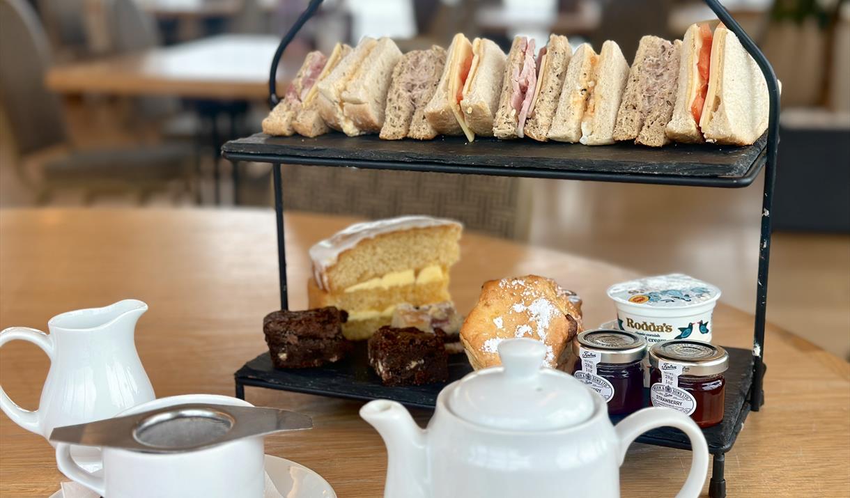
Width of the scone @ 520,319 greater than 1.3 inches? Yes or no?

yes

What's the camera's distance to the white ceramic teapot @ 518,436?

around 26.8 inches

How long is the white ceramic teapot @ 518,436 in reality?

around 6.6 inches

Compare the depth of the white cup @ 175,467 and the rodda's cream tub lid @ 665,292. Which is farther?

the rodda's cream tub lid

Is it the white cup @ 175,467 or the teapot lid @ 522,392 that's larger?

the white cup

